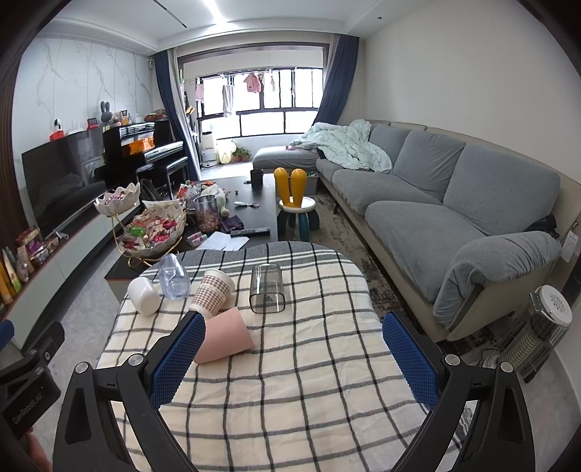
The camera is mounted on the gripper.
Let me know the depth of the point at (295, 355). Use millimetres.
About 344 mm
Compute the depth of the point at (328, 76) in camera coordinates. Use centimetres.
About 250.7 cm
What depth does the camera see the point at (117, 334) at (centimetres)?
About 34.3 cm
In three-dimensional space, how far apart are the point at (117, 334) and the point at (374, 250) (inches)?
About 46.4 in
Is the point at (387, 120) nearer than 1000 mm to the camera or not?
No
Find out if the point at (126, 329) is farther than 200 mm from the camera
Yes
